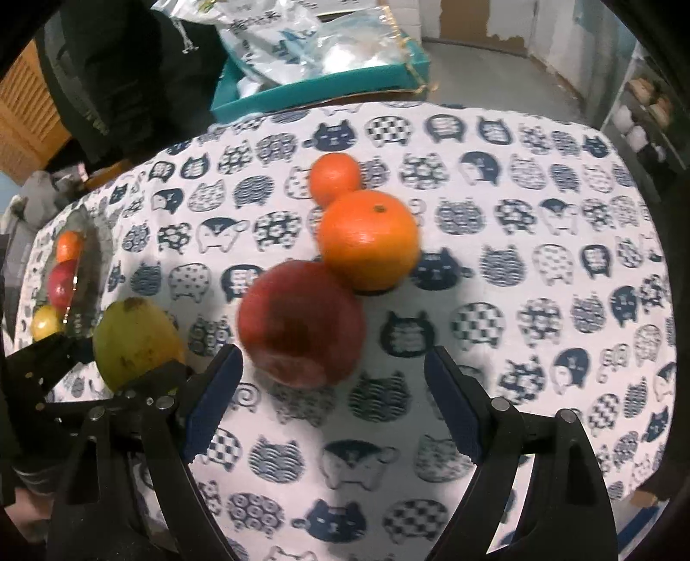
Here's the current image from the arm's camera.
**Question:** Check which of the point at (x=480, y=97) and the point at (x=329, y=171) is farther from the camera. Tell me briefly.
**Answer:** The point at (x=480, y=97), I'd say.

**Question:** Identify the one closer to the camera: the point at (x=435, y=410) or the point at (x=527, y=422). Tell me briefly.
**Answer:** Closer: the point at (x=527, y=422)

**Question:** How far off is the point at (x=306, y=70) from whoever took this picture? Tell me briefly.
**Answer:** About 342 millimetres.

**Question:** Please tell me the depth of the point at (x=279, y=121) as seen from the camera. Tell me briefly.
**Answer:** Roughly 232 millimetres from the viewpoint.

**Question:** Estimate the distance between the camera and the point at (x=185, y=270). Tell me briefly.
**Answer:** Roughly 211 millimetres.

